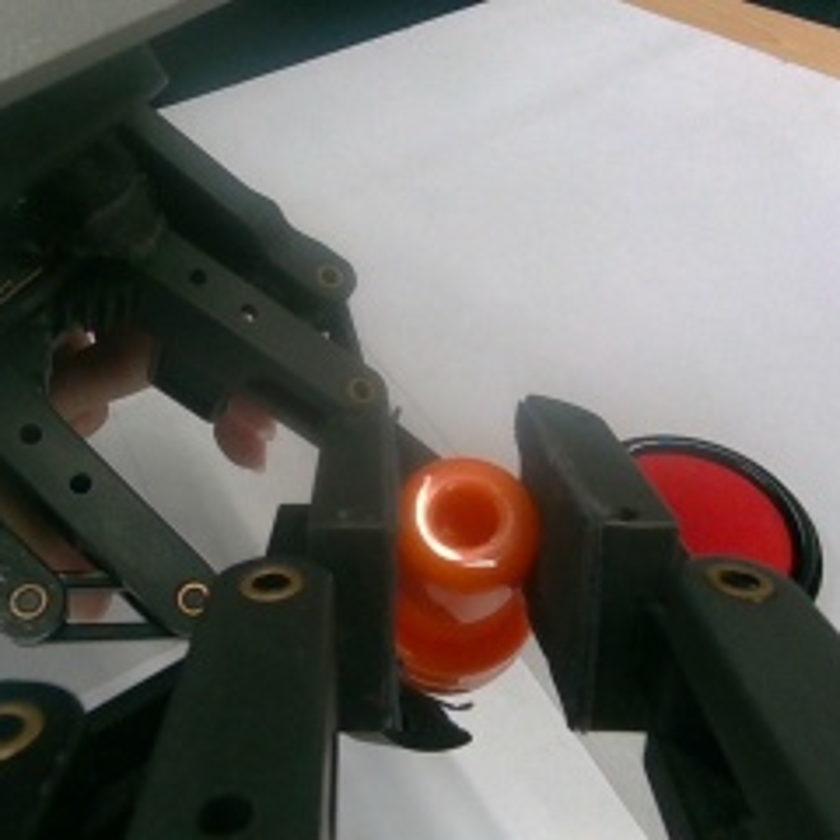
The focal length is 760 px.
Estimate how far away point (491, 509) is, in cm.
9.5
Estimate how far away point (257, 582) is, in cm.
7.2
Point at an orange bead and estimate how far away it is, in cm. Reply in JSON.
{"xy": [467, 537], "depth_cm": 9.5}
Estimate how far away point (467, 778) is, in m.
0.175
